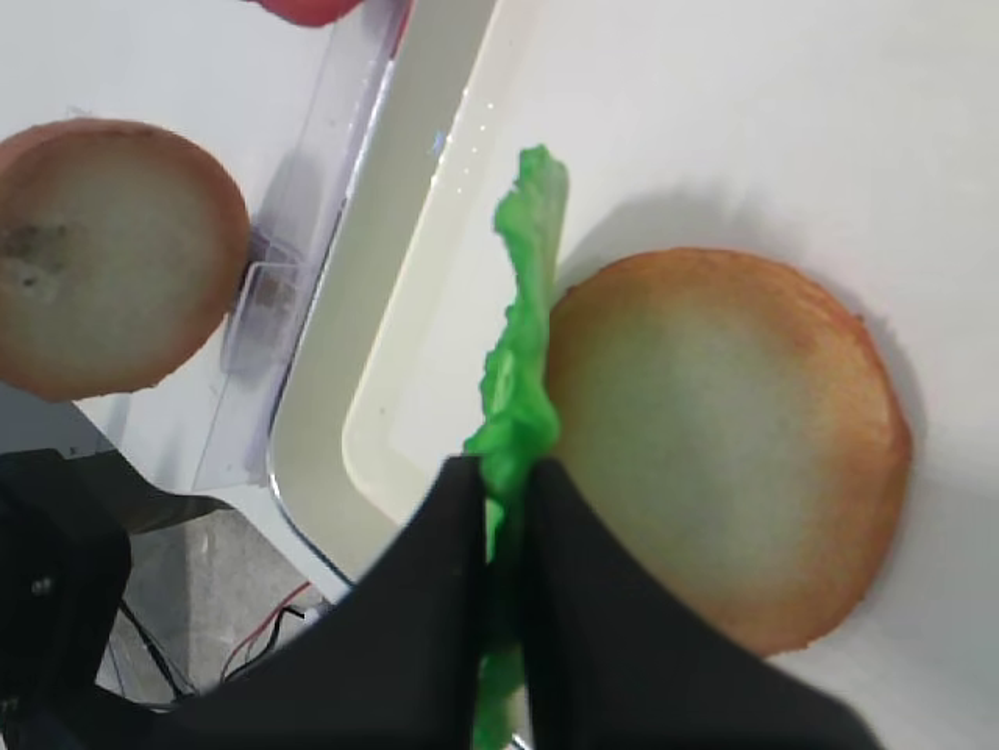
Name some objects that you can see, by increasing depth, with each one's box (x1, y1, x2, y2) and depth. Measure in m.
- toy burger bun: [548, 248, 912, 655]; 0.170 m
- cream plastic tray: [272, 0, 999, 750]; 0.172 m
- toy burger bun: [0, 119, 250, 400]; 0.239 m
- clear plastic container: [194, 0, 406, 491]; 0.273 m

